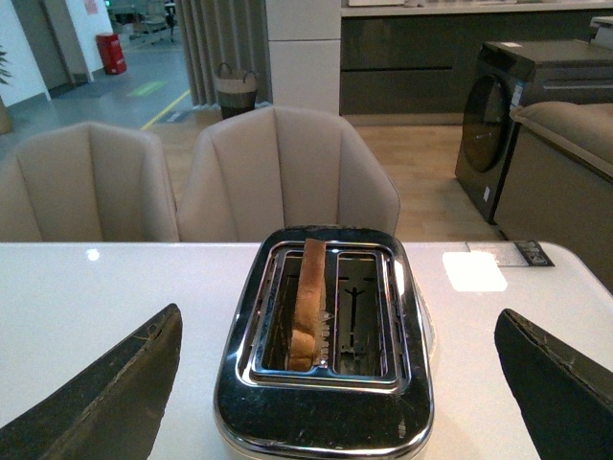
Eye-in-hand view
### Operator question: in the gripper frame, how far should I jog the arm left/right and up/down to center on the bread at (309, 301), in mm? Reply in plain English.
The in-plane displacement from the gripper axis to the bread at (309, 301) amounts to 6 mm left and 119 mm down.

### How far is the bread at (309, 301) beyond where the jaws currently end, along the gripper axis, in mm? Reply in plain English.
The forward offset of the bread at (309, 301) from the gripper's fingertips along the gripper's axis is 149 mm.

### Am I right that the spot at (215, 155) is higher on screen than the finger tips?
Yes.

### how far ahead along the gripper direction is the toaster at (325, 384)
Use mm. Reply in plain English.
Ignoring sideways offset, the toaster at (325, 384) is ahead of the fingertips along the tool axis by 97 mm.

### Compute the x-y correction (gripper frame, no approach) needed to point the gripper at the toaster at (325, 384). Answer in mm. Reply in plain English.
The in-plane displacement from the gripper axis to the toaster at (325, 384) amounts to 4 mm right and 148 mm down.

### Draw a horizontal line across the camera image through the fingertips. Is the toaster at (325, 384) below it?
Yes.

